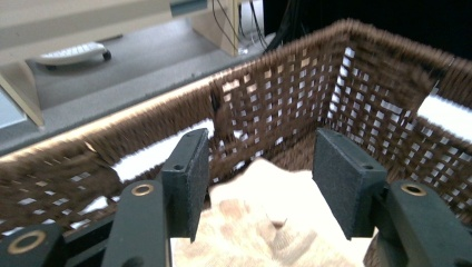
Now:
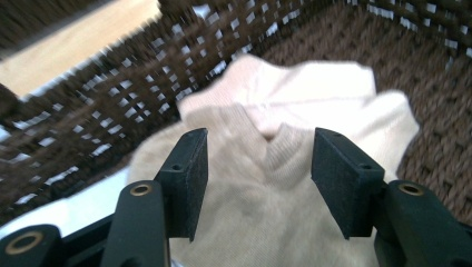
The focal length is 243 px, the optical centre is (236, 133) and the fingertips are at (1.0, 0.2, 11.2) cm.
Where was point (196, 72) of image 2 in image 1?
[224, 166]
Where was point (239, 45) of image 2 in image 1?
[257, 148]
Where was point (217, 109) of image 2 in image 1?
[242, 201]
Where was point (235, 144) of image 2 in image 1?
[253, 227]
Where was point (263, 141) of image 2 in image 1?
[273, 228]
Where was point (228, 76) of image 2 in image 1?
[247, 172]
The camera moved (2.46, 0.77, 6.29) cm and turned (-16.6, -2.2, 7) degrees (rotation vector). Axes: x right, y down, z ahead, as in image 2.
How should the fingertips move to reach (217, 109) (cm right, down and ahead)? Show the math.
Same point in image 1: (242, 201)
Lens distortion: small
With the camera's turn undone = (242, 201) rotated by (16.6, 2.2, -7) degrees = (255, 127)
Disparity in x = 255 - 217 = 38 px
Pixels from centre = 255 - 236 = 19 px
Depth = (focal length × move right - pixels from centre × move ahead) / disparity = (243 × 2.46 - 19 × 6.29) / 38 = (597.78 - 119.51) / 38 = 478.27 / 38 = 12.6 cm
Right of the camera = (x - centre x) × depth / focal length = (217 - 236) × 12.6 / 243 = -1.0 cm
Down from the camera = (y - centre y) × depth / focal length = (109 - 133) × 12.6 / 243 = -1.2 cm
Offset = (right, down, depth) - fingertips = (-1.0, -1.2, 12.6) - (1.0, 0.2, 11.2) = (-2.0, -1.4, 1.4) cm
Is that point where the fingertips would close? no
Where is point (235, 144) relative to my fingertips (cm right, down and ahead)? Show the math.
Same point in image 1: (253, 227)
Lens distortion: small
With the camera's turn undone = (253, 227) rotated by (16.6, 2.2, -7) degrees = (268, 150)
Disparity in x = 268 - 235 = 33 px
Pixels from centre = 268 - 236 = 32 px
Depth = (focal length × move right - pixels from centre × move ahead) / disparity = (243 × 2.46 - 32 × 6.29) / 33 = (597.78 - 201.28) / 33 = 396.5 / 33 = 12.0 cm
Right of the camera = (x - centre x) × depth / focal length = (235 - 236) × 12.0 / 243 = 0.0 cm
Down from the camera = (y - centre y) × depth / focal length = (144 - 133) × 12.0 / 243 = 0.5 cm
Offset = (right, down, depth) - fingertips = (0.0, 0.5, 12.0) - (1.0, 0.2, 11.2) = (-1.0, 0.3, 0.8) cm
Is that point where the fingertips would close? maybe
